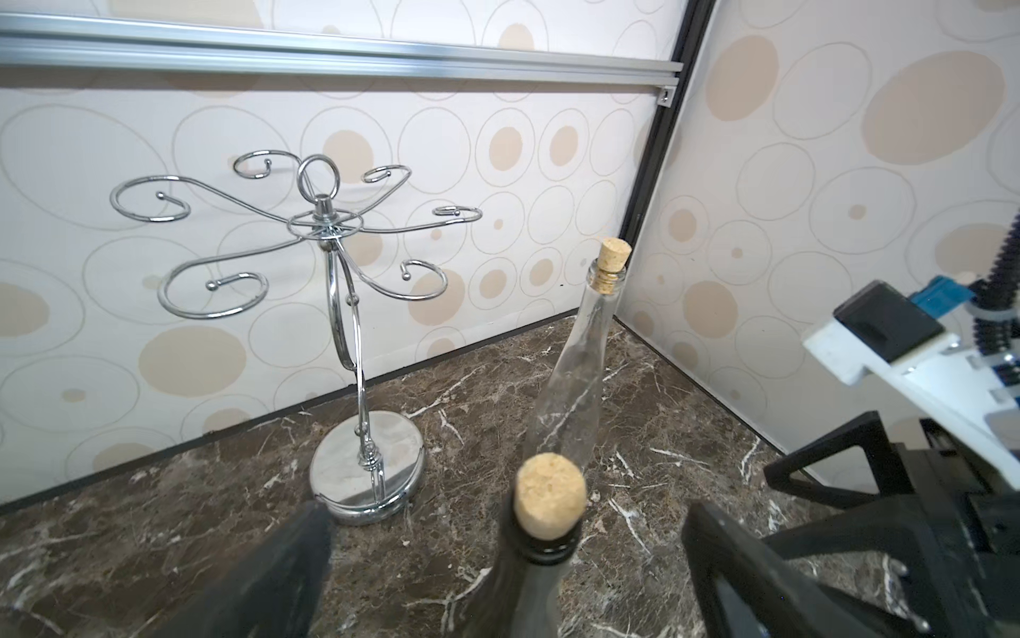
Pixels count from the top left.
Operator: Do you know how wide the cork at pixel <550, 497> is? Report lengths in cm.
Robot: 2.3 cm.
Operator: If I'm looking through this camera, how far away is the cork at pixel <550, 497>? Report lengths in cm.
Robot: 11.0 cm.
